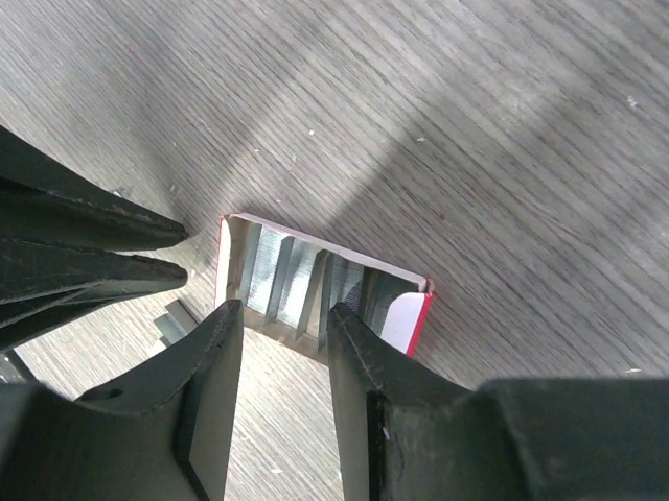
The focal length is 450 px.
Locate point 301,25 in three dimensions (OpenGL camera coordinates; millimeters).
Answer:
(-9, 63, -127)

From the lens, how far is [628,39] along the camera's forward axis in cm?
9.9

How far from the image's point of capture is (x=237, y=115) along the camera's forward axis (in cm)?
14.5

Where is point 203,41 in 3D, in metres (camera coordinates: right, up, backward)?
(-0.042, 0.067, -0.141)

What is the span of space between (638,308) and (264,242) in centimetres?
10.5

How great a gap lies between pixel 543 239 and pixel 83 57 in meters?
0.171

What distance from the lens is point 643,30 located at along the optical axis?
0.098 m

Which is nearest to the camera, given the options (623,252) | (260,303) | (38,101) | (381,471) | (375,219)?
(381,471)

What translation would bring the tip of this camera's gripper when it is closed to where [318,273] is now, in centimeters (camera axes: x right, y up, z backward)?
(1.2, 1.2, -0.1)

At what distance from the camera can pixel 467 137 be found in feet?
0.389

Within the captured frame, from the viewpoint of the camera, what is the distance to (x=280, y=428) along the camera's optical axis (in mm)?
185

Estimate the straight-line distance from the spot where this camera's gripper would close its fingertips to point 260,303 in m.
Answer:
0.015

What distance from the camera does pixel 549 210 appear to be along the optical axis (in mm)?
116

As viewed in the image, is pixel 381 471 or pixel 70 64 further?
pixel 70 64

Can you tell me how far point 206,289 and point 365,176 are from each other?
0.083 metres

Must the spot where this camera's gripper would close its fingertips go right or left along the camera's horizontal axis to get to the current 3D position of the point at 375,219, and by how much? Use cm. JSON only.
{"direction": "right", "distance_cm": 2.9}

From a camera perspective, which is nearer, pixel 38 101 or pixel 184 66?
pixel 184 66

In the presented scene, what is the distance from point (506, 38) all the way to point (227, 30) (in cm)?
8.0

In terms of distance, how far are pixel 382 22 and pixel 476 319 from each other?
0.279ft

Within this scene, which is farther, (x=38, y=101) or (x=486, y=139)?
(x=38, y=101)

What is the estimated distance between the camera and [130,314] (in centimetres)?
20.5

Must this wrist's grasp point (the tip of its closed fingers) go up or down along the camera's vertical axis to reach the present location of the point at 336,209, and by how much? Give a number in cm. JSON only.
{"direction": "up", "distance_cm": 3.3}

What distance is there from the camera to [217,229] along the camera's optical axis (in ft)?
0.538

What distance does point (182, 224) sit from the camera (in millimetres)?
171

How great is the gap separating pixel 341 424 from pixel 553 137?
8.4 centimetres

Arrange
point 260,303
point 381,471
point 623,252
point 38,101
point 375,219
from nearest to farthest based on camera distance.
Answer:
1. point 381,471
2. point 623,252
3. point 375,219
4. point 260,303
5. point 38,101

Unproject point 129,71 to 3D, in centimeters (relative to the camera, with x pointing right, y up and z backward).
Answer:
(-7.4, 6.5, -15.8)
